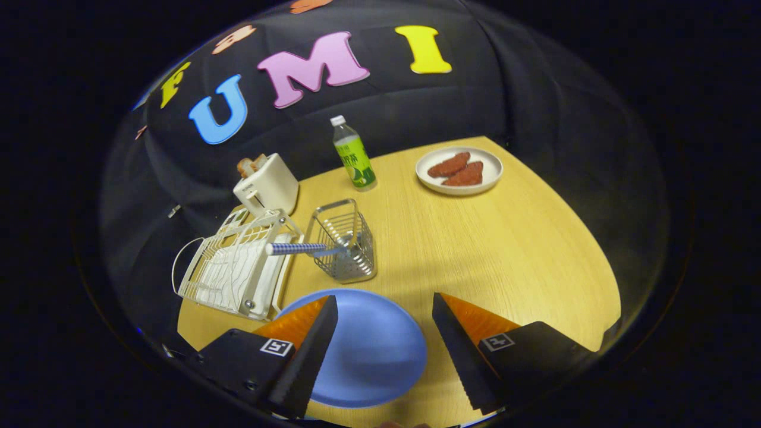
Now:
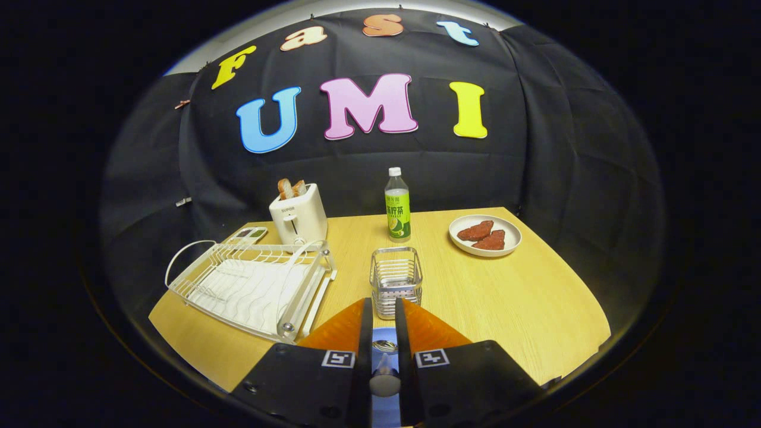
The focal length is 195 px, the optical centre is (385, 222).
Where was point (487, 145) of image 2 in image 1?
[454, 78]
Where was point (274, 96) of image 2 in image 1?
[218, 90]
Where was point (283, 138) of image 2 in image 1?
[238, 121]
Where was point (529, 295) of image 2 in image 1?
[514, 241]
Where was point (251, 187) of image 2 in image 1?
[226, 174]
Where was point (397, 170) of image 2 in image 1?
[339, 118]
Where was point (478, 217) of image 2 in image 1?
[451, 150]
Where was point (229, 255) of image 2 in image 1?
[222, 244]
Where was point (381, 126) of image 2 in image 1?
[330, 81]
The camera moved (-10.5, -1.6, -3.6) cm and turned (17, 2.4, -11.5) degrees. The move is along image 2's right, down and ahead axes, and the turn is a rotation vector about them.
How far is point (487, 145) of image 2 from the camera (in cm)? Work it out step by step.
Same point in image 1: (454, 78)
Lens distortion: too large to triangulate
Estimated depth ≈ 68.9 cm
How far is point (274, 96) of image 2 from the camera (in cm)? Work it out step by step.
Same point in image 1: (218, 90)
Lens distortion: too large to triangulate
Estimated depth ≈ 52.2 cm
